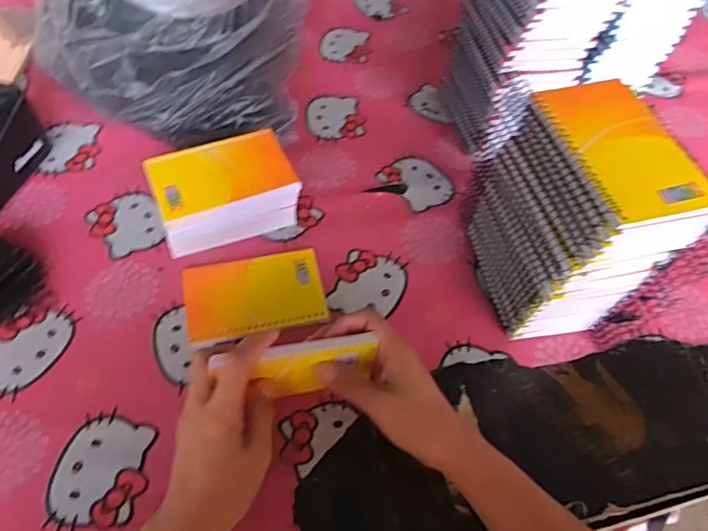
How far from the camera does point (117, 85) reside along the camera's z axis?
548mm

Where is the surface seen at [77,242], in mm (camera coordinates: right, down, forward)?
(-285, -24, 544)

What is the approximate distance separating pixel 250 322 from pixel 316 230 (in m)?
0.128

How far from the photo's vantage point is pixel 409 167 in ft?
2.102

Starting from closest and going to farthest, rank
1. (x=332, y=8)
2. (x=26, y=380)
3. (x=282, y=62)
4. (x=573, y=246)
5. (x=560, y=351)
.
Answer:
1. (x=573, y=246)
2. (x=26, y=380)
3. (x=560, y=351)
4. (x=282, y=62)
5. (x=332, y=8)

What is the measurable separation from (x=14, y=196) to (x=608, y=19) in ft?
2.082

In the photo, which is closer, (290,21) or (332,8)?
(290,21)

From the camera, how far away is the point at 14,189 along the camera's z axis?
563mm

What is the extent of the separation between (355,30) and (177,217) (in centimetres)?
45.3

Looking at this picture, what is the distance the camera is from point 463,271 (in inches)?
22.31

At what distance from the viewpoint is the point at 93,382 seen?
470 mm

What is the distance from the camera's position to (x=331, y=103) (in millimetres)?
691

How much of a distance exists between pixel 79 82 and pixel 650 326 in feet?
2.098

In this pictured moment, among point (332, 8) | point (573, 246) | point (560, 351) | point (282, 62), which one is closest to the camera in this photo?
point (573, 246)

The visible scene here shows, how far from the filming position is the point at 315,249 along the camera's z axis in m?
0.558

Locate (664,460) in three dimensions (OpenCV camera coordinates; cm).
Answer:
(26.6, 16.6, 48.6)

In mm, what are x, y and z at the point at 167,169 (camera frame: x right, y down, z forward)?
(-182, -94, 513)

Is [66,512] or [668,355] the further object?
[668,355]

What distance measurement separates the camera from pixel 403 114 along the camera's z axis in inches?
27.32

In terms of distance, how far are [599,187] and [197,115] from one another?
41.9 centimetres

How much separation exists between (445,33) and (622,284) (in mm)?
493

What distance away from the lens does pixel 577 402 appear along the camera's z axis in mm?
506

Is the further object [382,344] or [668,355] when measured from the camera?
[668,355]
